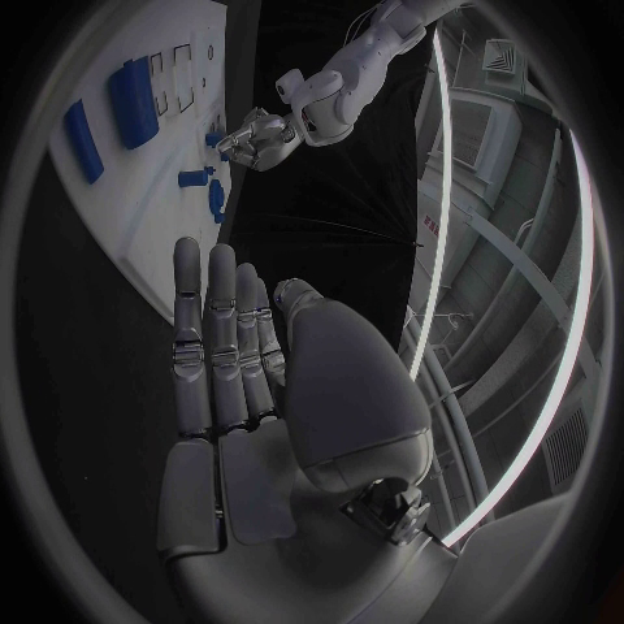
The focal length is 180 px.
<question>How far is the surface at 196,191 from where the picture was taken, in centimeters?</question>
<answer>23.4 centimeters</answer>
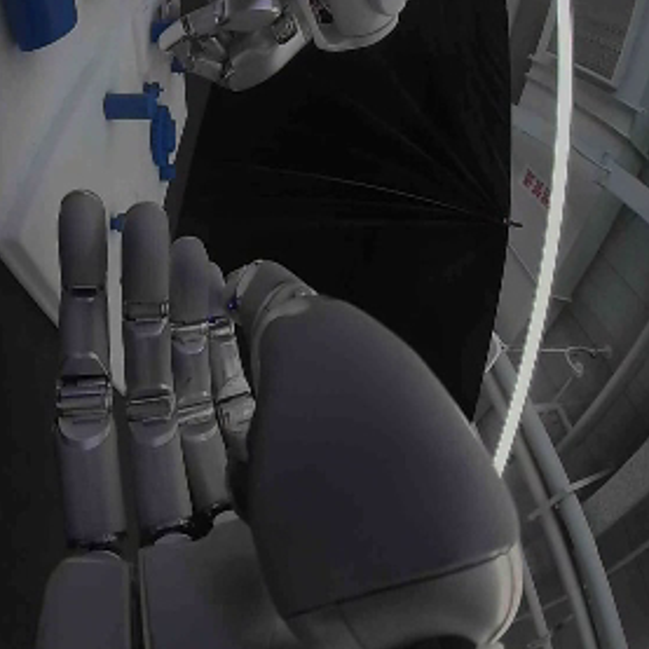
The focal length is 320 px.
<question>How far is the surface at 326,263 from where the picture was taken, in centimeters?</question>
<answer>89.5 centimeters</answer>
